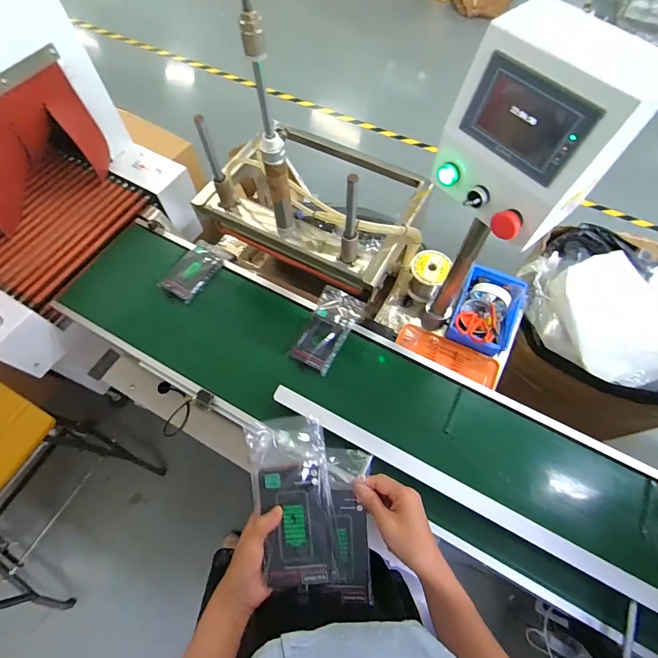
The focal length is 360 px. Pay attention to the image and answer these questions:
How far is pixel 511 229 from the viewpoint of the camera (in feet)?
1.511

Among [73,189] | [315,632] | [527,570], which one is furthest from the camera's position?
[73,189]

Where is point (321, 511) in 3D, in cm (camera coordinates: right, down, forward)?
(-0.9, 22.1, 43.9)

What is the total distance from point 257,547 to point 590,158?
1.854 feet

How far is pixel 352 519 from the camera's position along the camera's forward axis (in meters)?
0.461

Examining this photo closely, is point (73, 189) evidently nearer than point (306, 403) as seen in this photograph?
No

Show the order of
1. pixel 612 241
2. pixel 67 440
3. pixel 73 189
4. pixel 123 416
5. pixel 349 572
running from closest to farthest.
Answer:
pixel 349 572, pixel 73 189, pixel 612 241, pixel 67 440, pixel 123 416

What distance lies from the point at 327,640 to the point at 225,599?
12.8cm

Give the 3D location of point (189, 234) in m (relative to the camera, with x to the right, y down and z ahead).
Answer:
(-0.442, -0.299, 1.151)

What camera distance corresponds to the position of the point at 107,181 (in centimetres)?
97.1

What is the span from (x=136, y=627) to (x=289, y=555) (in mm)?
1495

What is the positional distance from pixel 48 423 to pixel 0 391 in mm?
128

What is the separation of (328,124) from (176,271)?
1.891m

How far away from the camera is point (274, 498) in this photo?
1.446 ft

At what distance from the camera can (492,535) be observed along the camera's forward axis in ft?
1.985

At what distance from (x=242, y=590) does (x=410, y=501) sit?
0.222 m

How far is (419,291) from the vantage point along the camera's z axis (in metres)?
0.914

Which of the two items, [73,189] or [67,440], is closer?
[73,189]

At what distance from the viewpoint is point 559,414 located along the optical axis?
107.6 centimetres

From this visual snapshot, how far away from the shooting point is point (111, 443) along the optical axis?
132.6 cm

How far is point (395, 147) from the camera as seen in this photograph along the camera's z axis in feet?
7.058

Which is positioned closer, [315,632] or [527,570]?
[315,632]

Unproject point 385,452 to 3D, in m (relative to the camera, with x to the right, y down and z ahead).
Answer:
(0.100, 0.217, 0.640)
